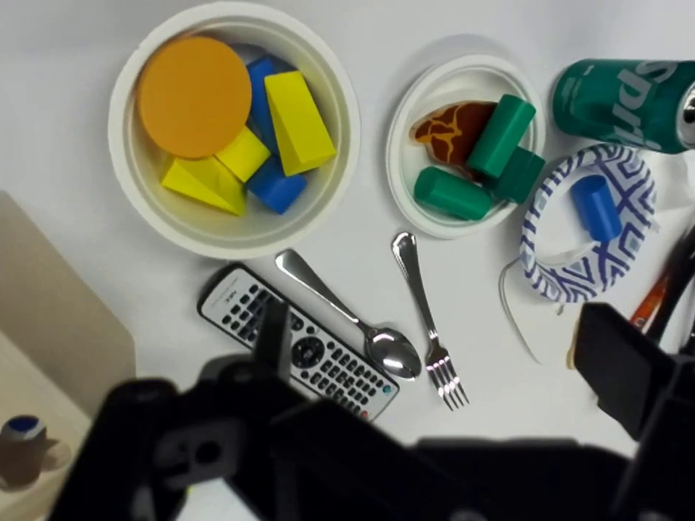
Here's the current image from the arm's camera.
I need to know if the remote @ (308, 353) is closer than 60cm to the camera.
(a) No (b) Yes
b
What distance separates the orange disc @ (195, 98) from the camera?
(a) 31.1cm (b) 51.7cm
a
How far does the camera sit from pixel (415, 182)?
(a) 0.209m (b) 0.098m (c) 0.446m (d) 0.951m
c
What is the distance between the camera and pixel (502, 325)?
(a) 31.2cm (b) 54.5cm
b
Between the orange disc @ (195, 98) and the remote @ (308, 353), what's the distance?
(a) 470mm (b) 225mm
b
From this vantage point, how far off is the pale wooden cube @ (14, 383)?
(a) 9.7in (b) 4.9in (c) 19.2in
a
